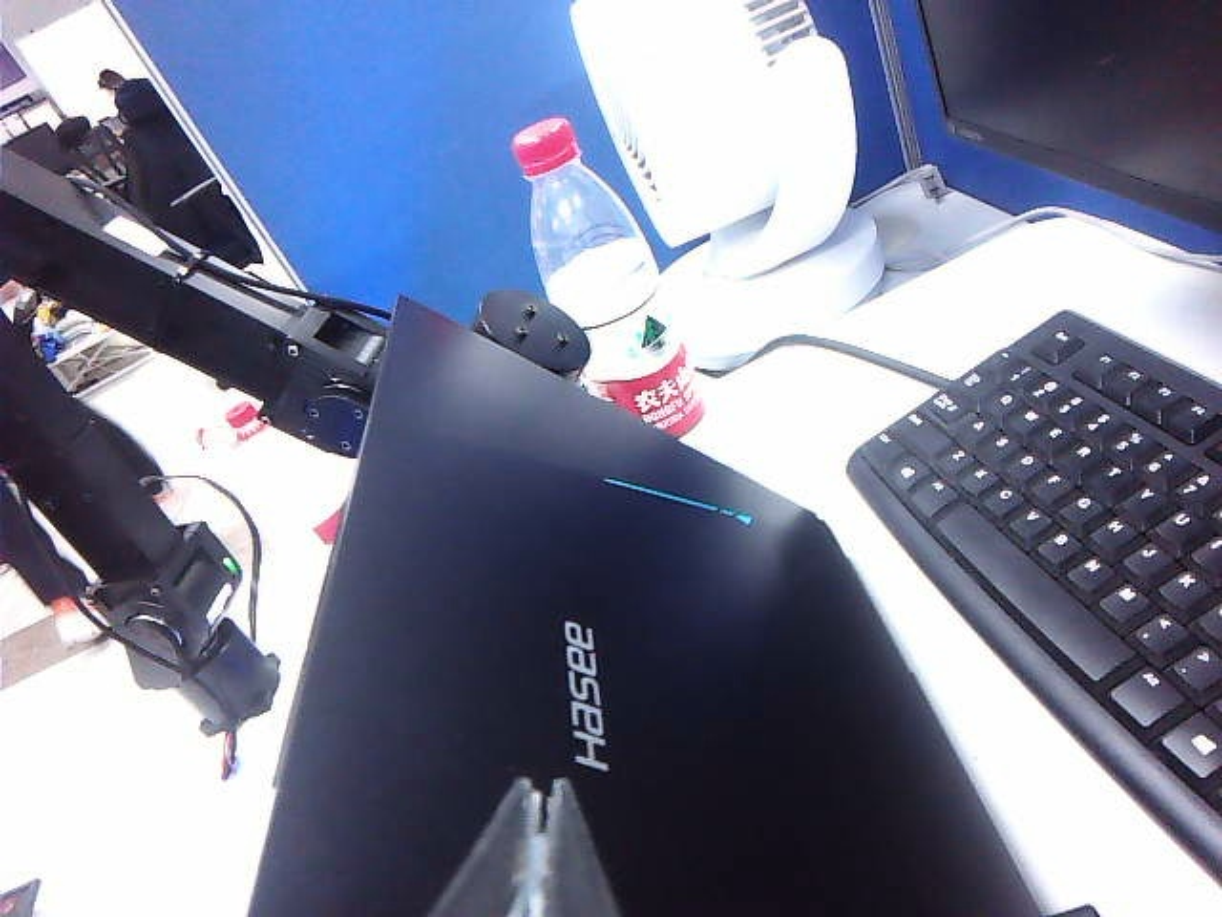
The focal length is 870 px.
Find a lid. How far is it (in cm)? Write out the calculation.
Pixel: (545, 144)
Edge pixels: (517, 159), (572, 132)
Apparent size = √((572 - 517)² + (159 - 132)²) = 61 px
Physical size ≈ 3.0 cm
Distance from the camera = focal length × physical size / apparent size = 870 × 3.0 / 61 = 42.8 cm
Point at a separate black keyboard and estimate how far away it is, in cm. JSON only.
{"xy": [1051, 488], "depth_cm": 38.5}
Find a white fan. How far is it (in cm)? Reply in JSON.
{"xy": [722, 94], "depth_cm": 60.6}
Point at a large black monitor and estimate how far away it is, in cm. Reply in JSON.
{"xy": [1096, 90], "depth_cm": 33.6}
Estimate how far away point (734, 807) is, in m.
0.219
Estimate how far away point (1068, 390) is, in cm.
42.0
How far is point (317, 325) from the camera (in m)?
0.451
